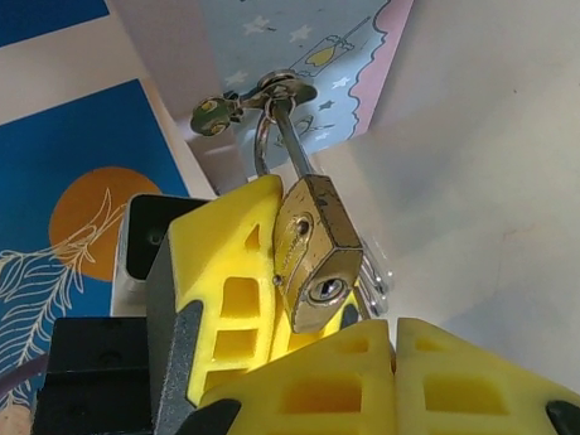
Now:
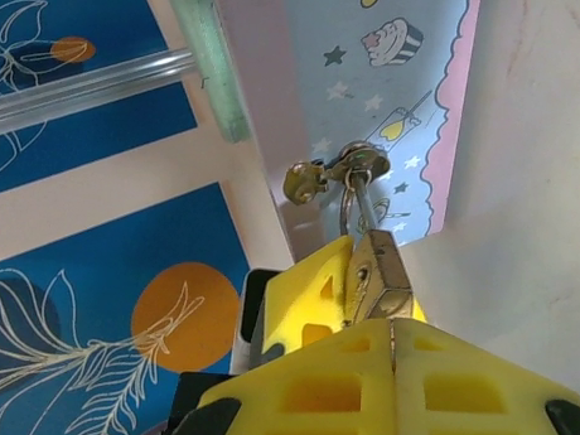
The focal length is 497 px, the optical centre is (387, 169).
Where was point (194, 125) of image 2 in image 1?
[105, 12]
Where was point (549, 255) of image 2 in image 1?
[507, 181]
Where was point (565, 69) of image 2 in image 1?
out of view
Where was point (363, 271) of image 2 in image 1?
moved
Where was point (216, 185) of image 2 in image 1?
[136, 83]
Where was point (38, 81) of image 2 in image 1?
out of view
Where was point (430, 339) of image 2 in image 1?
on the gripper
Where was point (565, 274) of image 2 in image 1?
[525, 204]
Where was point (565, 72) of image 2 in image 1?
out of view
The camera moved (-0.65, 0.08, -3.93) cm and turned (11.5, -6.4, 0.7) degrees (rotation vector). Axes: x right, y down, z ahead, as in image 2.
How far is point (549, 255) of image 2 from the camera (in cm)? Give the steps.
In image 1: (507, 181)
Lens distortion: small
With the camera's turn undone = (507, 181) rotated by (-11.5, 6.4, -0.7) degrees = (573, 283)
Parallax in y = 283 - 255 = 28 px
Pixels from centre = 283 - 169 = 114 px
Depth = (focal length × move down - pixels from centre × move ahead) / parallax = (497 × 0.08 - 114 × (-3.93)) / 28 = (39.76 - (-448.02)) / 28 = 487.78 / 28 = 17.4 cm
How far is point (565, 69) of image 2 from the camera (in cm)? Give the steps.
In image 1: out of view, so can't triangulate
Depth by eye ≈ 13.2 cm
